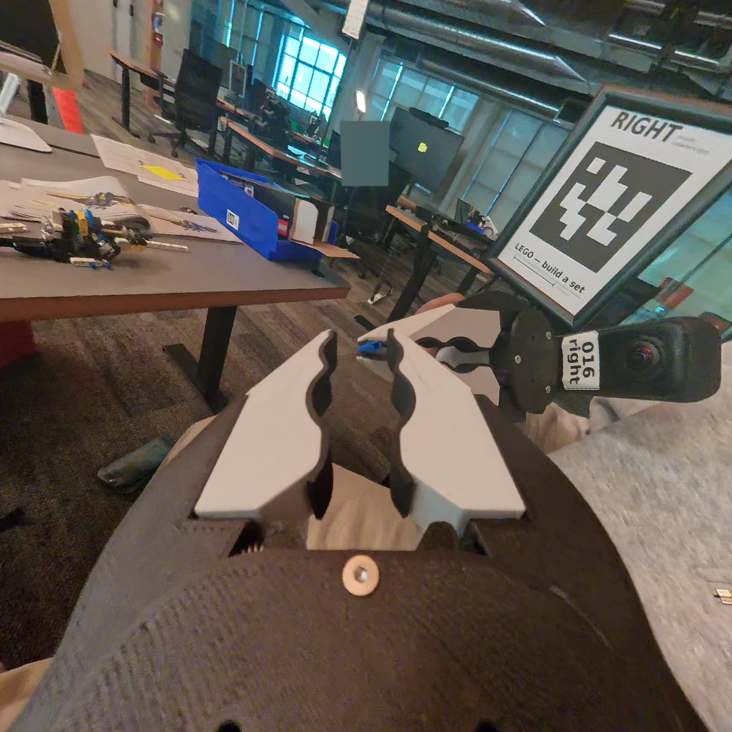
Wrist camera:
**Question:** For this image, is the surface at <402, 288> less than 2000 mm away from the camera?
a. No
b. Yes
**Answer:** a

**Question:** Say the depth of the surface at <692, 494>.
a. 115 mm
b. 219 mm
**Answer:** b

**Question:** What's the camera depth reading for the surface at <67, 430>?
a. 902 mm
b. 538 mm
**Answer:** a

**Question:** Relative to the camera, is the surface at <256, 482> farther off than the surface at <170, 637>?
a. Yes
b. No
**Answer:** a

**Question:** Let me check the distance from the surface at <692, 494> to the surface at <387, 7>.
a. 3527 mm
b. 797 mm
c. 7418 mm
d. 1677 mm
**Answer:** c

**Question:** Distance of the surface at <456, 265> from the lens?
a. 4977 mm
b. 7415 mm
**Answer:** a

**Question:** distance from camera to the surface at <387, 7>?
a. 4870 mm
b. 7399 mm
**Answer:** a

